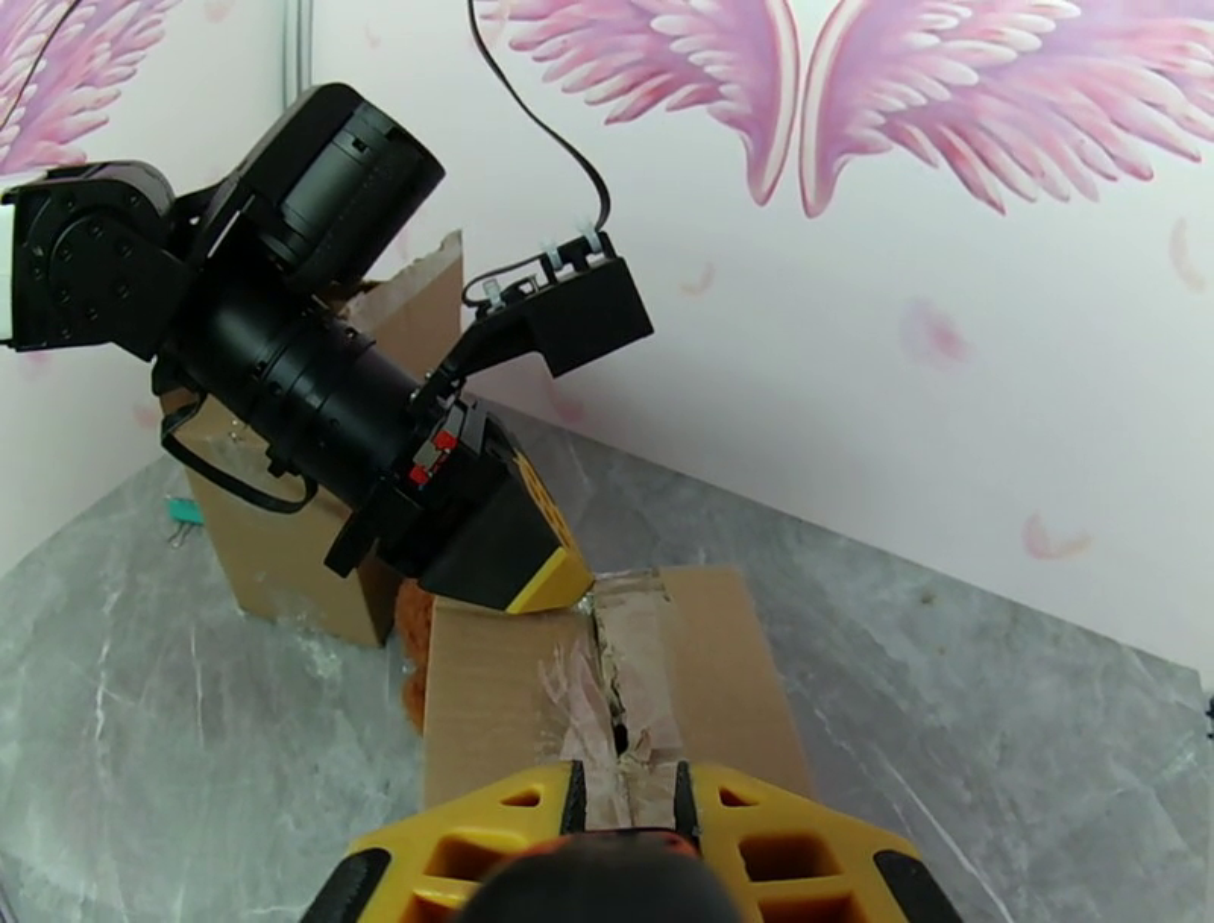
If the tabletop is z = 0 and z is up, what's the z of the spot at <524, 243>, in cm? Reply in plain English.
Its height is 18.5cm.
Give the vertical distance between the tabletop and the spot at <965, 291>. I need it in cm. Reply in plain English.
Its height is 24.1cm.
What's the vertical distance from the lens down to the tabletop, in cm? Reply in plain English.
The camera is at 35.7cm.
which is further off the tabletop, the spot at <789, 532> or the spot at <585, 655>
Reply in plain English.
It's the spot at <585, 655>.
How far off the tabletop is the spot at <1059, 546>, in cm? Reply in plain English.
It's 6.7cm up.
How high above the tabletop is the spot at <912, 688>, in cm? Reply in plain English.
Its height is 0.0cm.
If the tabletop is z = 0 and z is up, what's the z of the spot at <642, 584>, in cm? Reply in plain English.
It's 16.1cm up.
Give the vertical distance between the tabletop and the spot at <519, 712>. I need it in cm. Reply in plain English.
Its height is 15.8cm.
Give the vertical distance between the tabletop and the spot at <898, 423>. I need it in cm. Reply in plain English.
Its height is 12.0cm.
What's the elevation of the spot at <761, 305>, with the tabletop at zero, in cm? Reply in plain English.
Its height is 18.0cm.
